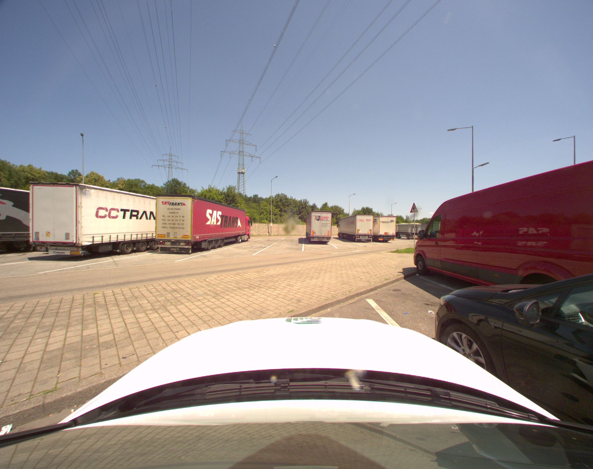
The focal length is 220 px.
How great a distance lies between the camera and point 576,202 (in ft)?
10.6

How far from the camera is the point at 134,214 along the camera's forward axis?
15.1 meters

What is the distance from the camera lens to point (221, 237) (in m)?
20.4

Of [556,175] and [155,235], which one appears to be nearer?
[556,175]

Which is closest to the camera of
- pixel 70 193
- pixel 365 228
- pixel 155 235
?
pixel 70 193

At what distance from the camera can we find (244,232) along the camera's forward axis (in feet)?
91.2

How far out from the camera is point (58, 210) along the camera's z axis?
11.4m

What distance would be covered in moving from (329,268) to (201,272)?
485 cm

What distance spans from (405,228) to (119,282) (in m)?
49.0

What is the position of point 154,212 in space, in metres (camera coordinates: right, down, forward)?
(-11.27, -1.58, 17.18)

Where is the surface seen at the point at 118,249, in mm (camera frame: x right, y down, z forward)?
(-11591, 1025, 14122)

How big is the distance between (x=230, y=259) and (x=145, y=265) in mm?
4199

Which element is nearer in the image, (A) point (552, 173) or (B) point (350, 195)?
(A) point (552, 173)

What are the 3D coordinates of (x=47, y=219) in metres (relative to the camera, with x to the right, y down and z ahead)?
(-13.11, -0.68, 11.47)

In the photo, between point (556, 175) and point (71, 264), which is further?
point (71, 264)

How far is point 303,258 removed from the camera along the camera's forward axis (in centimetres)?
1304

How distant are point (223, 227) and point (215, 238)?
1.98 meters

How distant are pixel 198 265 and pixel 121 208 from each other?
26.5 feet

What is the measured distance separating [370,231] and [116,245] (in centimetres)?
2818

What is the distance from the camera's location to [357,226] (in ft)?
105

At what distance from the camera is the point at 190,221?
14.7m

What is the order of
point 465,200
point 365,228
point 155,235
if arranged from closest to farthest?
point 465,200
point 155,235
point 365,228

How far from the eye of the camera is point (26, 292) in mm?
5781
